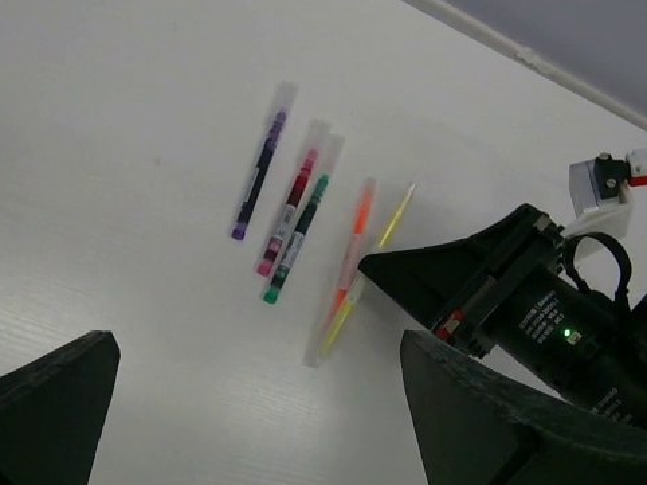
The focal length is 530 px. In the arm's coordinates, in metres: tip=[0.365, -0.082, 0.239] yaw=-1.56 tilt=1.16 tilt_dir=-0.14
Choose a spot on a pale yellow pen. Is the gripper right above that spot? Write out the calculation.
Pale yellow pen: pixel (356, 290)
Where the gripper would land: (158, 385)
Error right in the image ≈ 0.151 m
Error up in the image ≈ 0.076 m
Image right, in the arm's axes = (cos(yaw), sin(yaw)) = (cos(-1.56), sin(-1.56)) = (0.011, -1.000)
Image up, in the arm's axes = (-sin(yaw), cos(yaw)) = (1.000, 0.011)
Move = error right · image right + error up · image up = 0.151 · (0.011, -1.000) + 0.076 · (1.000, 0.011) = (0.078, -0.150) m
New position = tip + move = (0.365, -0.082) + (0.078, -0.150) = (0.443, -0.232) m
Distance to move = √(0.078² + (-0.150)²) = 0.169 m
Lined up (within 0.02 m)? 0.169 ≥ 0.02, so no
